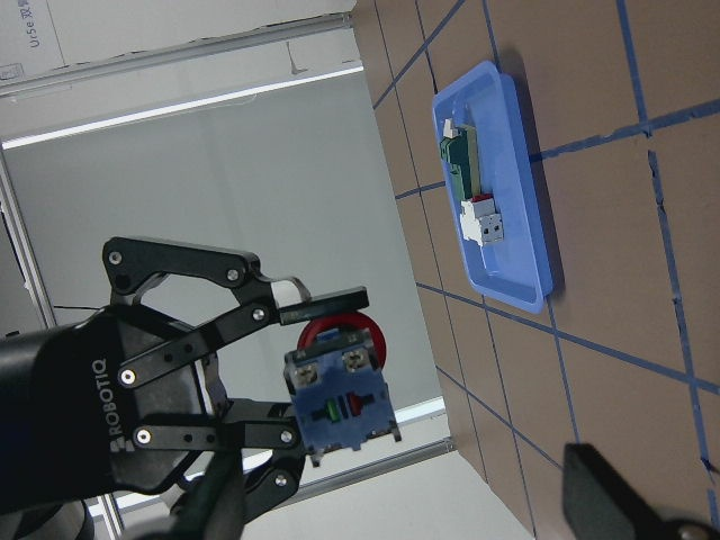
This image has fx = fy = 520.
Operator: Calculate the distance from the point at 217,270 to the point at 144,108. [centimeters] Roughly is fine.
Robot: Close to 234 cm.
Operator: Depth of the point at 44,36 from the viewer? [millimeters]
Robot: Roughly 2157 mm.
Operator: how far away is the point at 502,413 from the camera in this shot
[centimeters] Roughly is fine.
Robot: 103 cm or so.
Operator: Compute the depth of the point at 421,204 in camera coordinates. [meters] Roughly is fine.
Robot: 1.19 m from the camera.
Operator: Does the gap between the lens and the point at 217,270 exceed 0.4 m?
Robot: No
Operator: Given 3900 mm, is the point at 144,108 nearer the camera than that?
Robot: Yes
